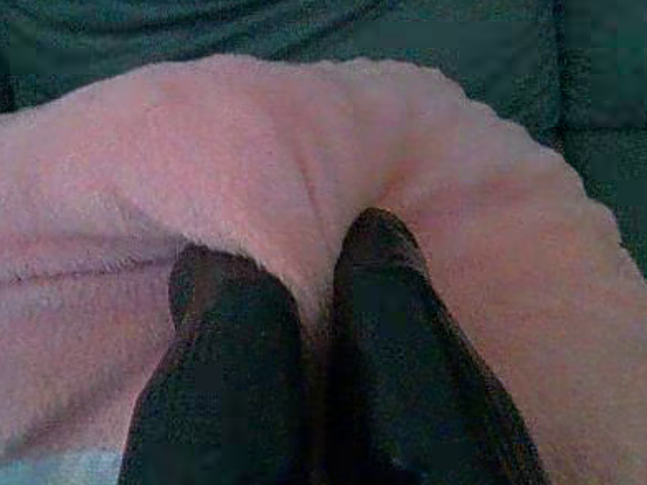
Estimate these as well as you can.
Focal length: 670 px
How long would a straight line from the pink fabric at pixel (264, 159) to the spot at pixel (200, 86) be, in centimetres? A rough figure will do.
2
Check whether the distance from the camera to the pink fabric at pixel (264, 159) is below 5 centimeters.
No
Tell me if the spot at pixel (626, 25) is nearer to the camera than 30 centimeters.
No
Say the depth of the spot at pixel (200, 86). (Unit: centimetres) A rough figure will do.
9
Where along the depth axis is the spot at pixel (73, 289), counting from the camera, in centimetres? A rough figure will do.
10
